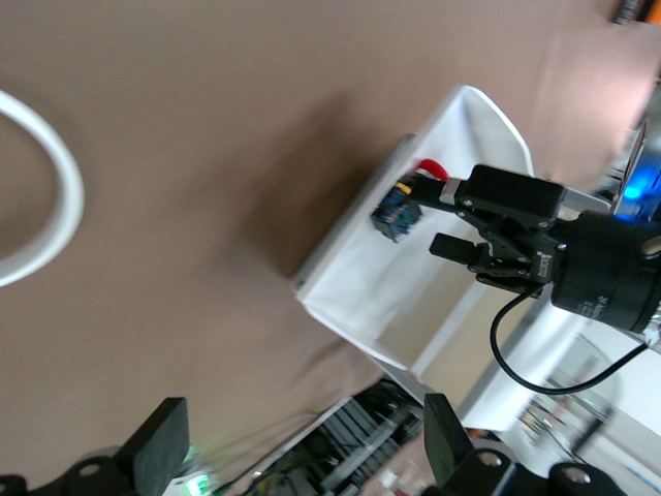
How do the spot at column 68, row 88 and the spot at column 192, row 74 compare, which is closer to the camera? -> The spot at column 68, row 88
Can you tell how far the spot at column 565, row 76 is from the camera (inches)? A rough figure will do. Say it as you would aloud. -> Thirty-three inches
Which would the camera see as farther away: the spot at column 34, row 385 or the spot at column 641, row 250? -> The spot at column 34, row 385
Guess how far the spot at column 497, row 306 is from the lens. (Unit: inches) A rough figure will do. Say it as you would aloud. -> Seventeen inches
